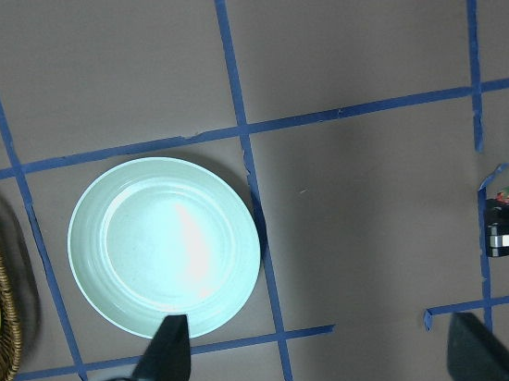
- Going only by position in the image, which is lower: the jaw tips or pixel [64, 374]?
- Pixel [64, 374].
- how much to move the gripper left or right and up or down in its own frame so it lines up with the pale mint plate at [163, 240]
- Left: 15.1 cm and down: 4.6 cm.
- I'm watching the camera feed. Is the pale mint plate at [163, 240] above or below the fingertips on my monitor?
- Above.
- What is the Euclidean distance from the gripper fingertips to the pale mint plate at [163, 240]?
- 33.7 cm.
